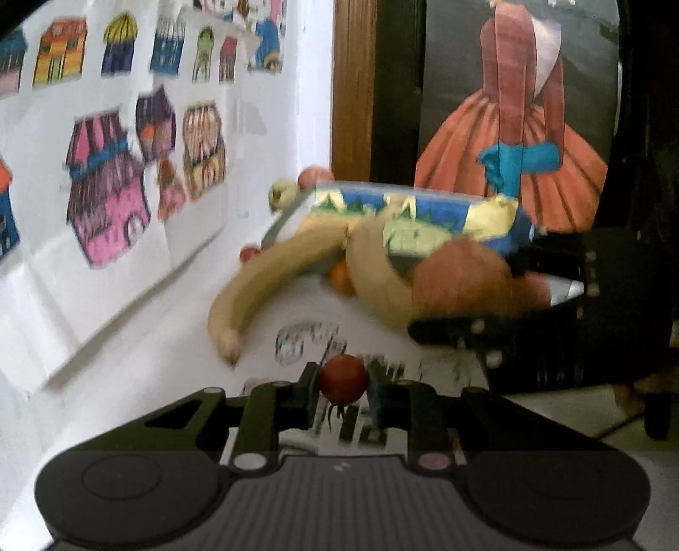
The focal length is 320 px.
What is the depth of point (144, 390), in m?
0.190
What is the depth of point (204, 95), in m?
0.262
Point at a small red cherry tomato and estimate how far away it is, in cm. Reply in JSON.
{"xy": [343, 377], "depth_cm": 14.8}
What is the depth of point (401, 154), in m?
0.754
